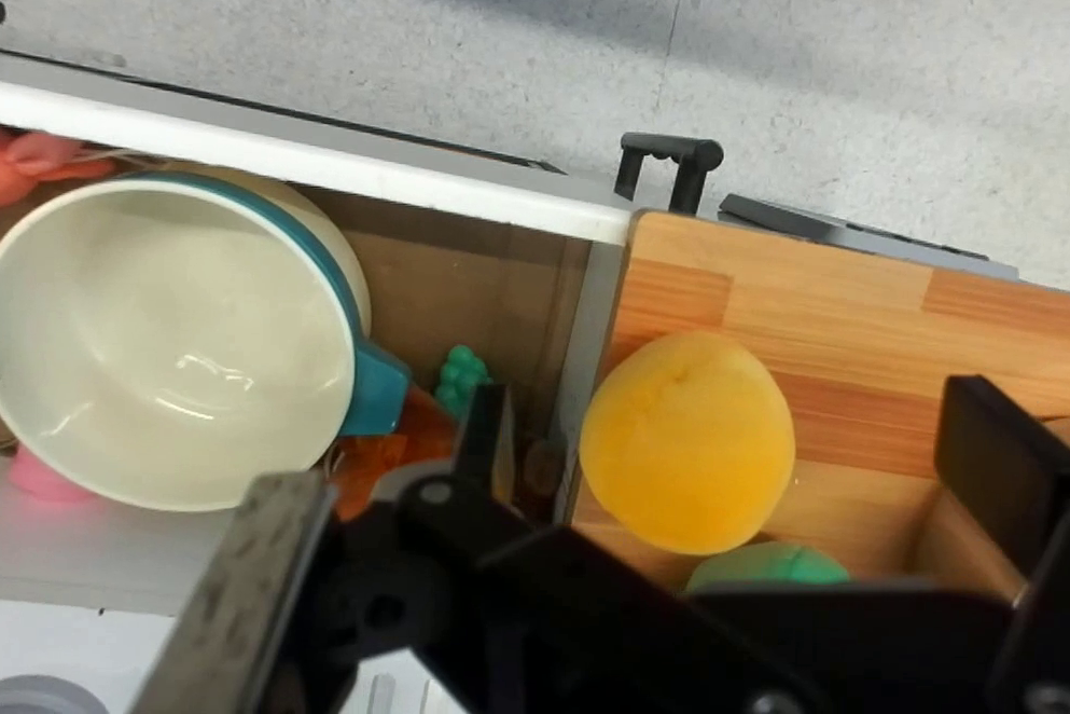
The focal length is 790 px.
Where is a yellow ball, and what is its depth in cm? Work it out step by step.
Location: (689, 448)
Edge pixels: (627, 528), (755, 357)
Span in pixels = sqrt((755 - 627)^2 + (528 - 357)^2) = 214 px
Real span: about 6.1 cm
Depth = focal length * real span / span in pixels = 790 * 6.1 / 214 = 22.5 cm
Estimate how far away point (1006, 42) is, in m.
0.848
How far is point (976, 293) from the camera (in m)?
0.277
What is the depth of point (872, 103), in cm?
84.1
